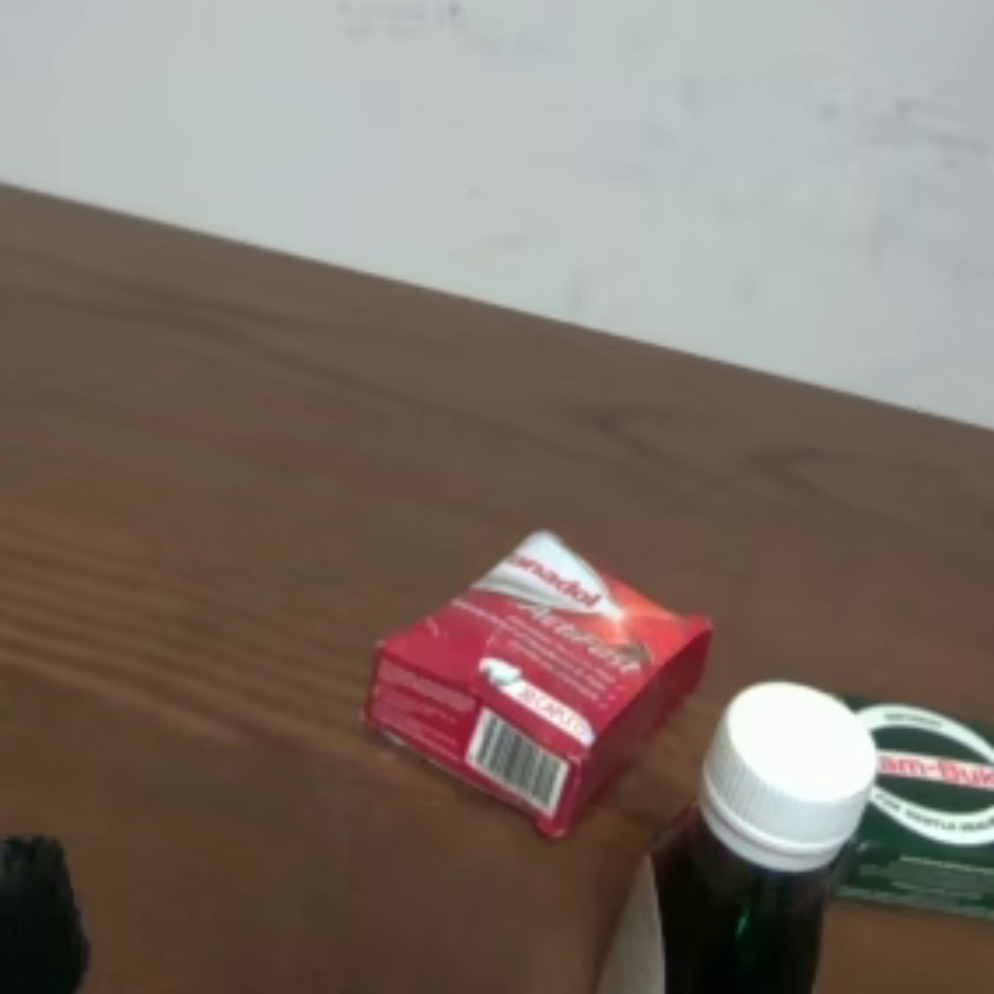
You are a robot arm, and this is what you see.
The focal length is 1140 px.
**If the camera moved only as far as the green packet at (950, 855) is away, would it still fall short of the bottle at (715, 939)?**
no

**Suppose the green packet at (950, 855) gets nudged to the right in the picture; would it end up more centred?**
no

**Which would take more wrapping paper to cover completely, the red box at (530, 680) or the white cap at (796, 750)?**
the red box

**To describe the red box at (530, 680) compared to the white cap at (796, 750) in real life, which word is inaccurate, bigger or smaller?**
smaller

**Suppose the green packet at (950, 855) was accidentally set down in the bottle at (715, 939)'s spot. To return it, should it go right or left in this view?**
right

